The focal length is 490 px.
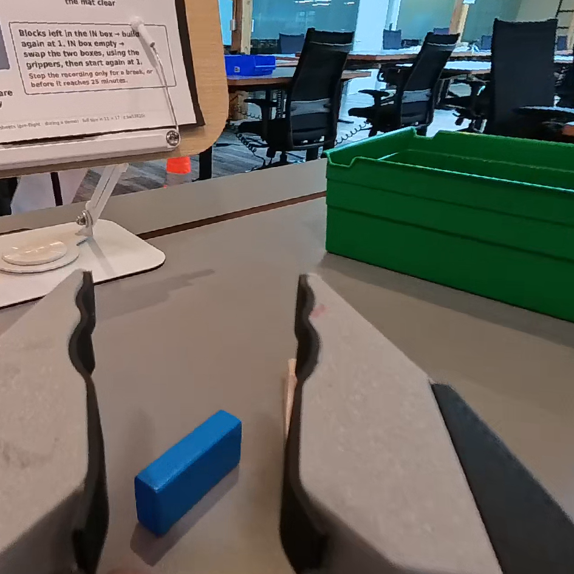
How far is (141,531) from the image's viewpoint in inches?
8.19

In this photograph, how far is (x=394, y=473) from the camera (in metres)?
0.077

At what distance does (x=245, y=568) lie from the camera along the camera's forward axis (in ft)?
0.656

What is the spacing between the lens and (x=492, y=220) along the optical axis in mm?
436

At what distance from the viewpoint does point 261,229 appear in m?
0.587

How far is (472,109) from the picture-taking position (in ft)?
15.497

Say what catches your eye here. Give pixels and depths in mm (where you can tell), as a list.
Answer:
- green bin (517, 234): 431 mm
- white stand (24, 259): 428 mm
- wooden arch block (290, 392)

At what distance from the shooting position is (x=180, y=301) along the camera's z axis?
0.410m

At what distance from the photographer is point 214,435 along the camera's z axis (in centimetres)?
22.8
